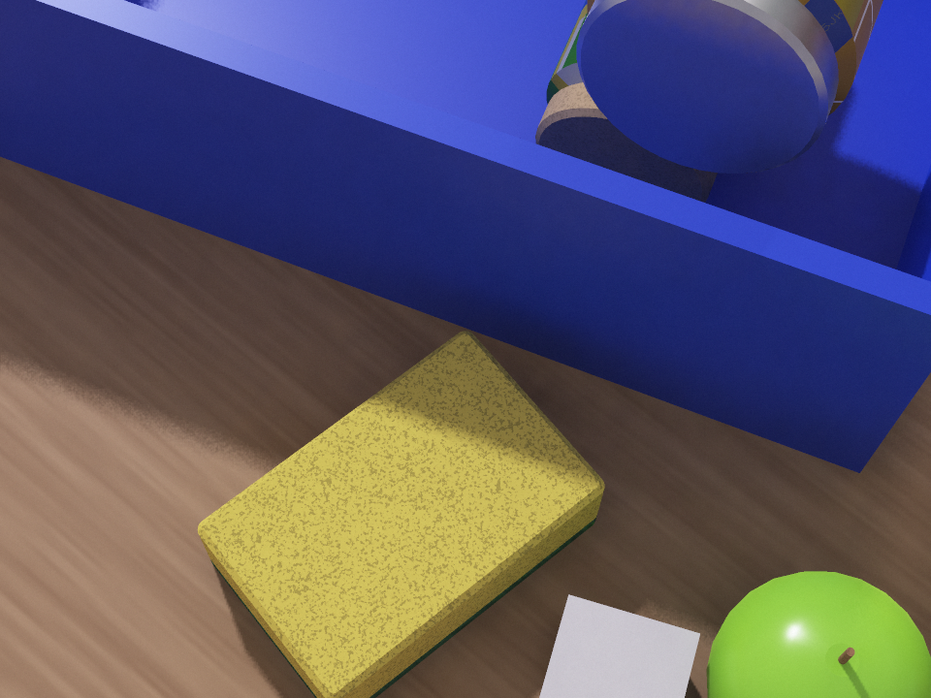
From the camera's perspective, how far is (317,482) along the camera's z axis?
1.669 feet

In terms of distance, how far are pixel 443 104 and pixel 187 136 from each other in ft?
0.388

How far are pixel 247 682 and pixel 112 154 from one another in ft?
0.606

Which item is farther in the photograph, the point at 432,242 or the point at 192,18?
the point at 192,18

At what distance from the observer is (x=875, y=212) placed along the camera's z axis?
58.7 cm

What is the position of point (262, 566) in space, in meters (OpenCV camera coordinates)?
(-0.062, 0.067, 0.498)

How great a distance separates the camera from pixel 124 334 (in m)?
0.568

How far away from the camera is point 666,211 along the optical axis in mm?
454

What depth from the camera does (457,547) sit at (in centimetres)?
50.1

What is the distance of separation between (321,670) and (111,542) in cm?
9.7

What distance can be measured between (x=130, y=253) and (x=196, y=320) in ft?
0.120

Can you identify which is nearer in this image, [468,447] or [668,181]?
[468,447]

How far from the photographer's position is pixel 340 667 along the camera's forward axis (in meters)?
0.485

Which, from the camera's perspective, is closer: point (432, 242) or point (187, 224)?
point (432, 242)

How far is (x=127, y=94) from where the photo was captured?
511mm

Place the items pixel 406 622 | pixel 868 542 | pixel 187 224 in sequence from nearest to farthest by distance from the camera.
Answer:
pixel 406 622 → pixel 868 542 → pixel 187 224

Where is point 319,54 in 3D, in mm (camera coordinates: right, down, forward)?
(-55, -111, 612)

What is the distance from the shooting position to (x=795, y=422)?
0.534m

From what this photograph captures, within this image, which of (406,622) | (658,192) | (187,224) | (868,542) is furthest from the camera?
(187,224)

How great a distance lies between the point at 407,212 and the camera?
509 millimetres

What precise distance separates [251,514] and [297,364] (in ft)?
0.250

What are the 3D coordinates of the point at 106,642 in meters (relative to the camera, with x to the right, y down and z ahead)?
(-0.116, 0.095, 0.524)

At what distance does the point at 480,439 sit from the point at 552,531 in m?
0.037
